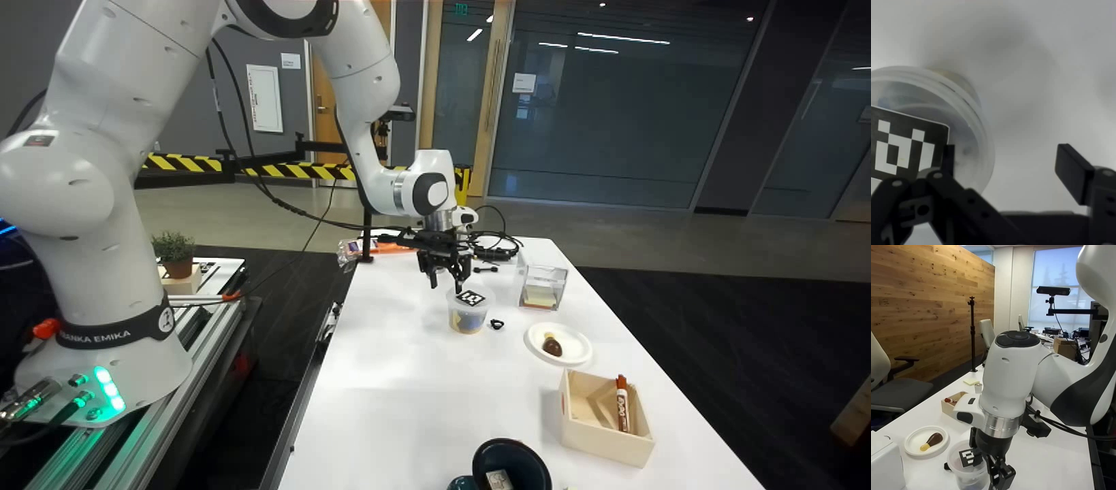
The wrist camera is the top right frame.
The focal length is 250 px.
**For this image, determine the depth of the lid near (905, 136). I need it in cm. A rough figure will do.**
16 centimetres

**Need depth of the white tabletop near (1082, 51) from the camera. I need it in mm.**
212 millimetres

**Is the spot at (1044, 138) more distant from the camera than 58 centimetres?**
nope

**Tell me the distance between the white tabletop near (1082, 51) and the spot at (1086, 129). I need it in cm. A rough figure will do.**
7 centimetres

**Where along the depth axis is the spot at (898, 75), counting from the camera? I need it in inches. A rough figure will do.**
6 inches

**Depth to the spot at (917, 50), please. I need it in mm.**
218 millimetres

